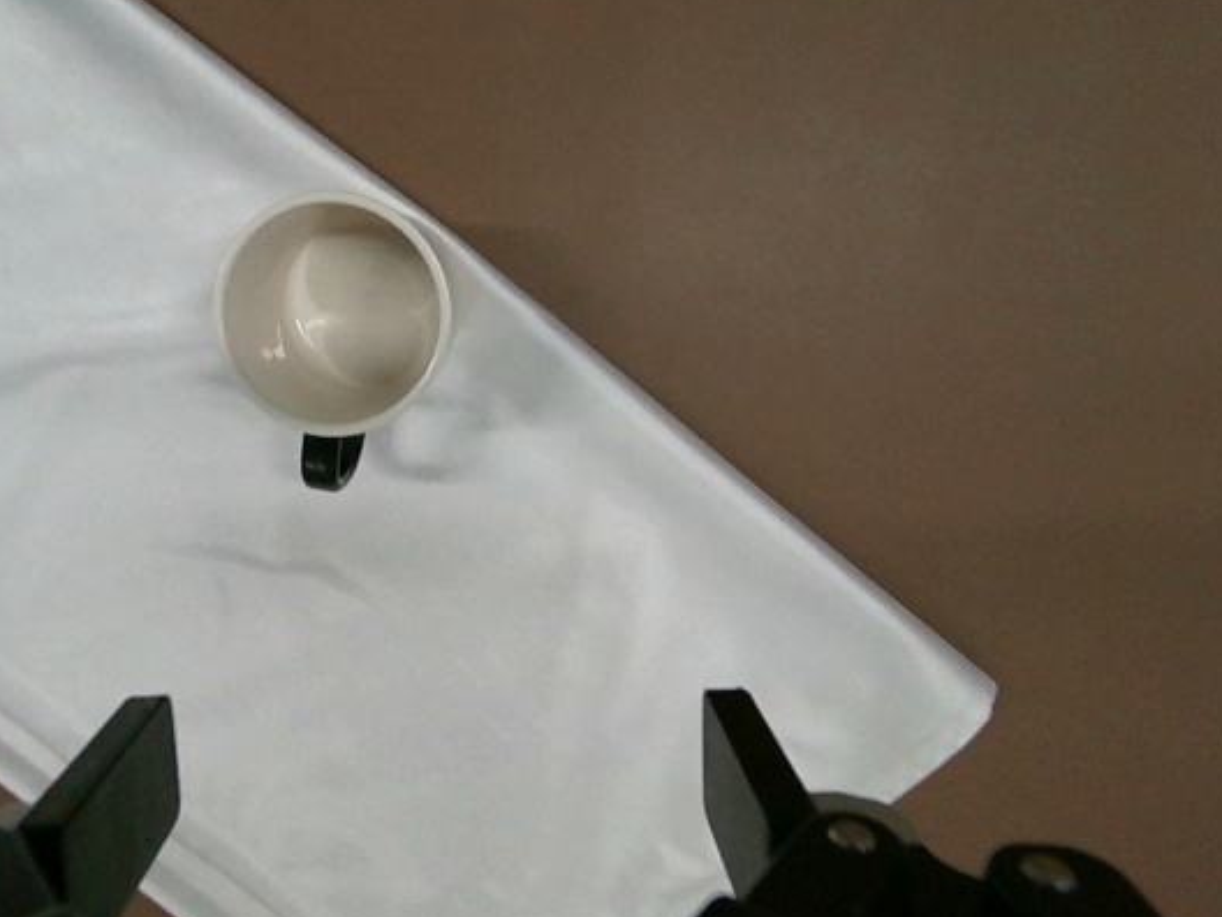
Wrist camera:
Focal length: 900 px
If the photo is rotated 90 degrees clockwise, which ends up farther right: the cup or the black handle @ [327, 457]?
the cup
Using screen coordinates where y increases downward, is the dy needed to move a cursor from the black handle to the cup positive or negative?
negative
